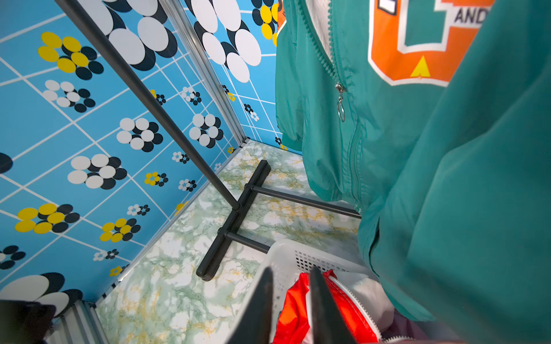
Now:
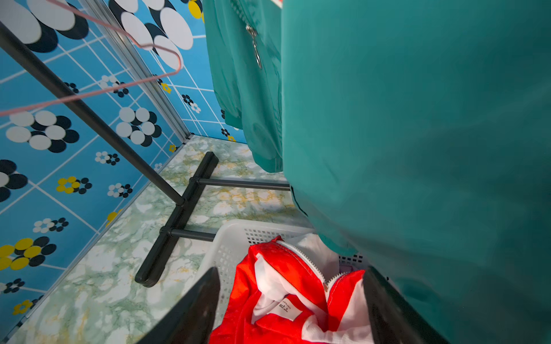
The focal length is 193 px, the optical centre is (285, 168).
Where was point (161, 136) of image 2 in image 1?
[223, 139]
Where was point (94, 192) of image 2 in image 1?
[169, 185]
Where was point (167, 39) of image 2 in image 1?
[238, 55]
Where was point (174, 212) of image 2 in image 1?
[231, 216]
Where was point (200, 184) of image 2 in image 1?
[254, 191]
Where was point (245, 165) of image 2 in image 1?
[296, 177]
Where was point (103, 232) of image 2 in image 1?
[172, 220]
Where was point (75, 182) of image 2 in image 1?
[157, 176]
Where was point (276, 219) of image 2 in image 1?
[324, 240]
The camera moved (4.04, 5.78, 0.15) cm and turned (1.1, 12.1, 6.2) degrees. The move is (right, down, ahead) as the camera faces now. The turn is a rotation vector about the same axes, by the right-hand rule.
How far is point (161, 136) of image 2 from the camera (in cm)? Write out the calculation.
In image 1: (223, 139)
Lens distortion: small
Corrected for the turn = (223, 139) rotated by (-1.1, -12.1, -6.2) degrees = (171, 150)
Shift in y = 150 - 136 = 14 px
Pixels from centre = 150 - 168 = -18 px
Depth = (focal length * move down - pixels from centre * move ahead) / shift = (193 * 5.78 - (-18) * 0.15) / 14 = (1115.54 - (-2.7)) / 14 = 1118.24 / 14 = 79.9 cm
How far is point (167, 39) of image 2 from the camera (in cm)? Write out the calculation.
In image 1: (238, 55)
Lens distortion: small, but non-square pixels can throw off triangulation
Depth by eye: about 55.9 cm
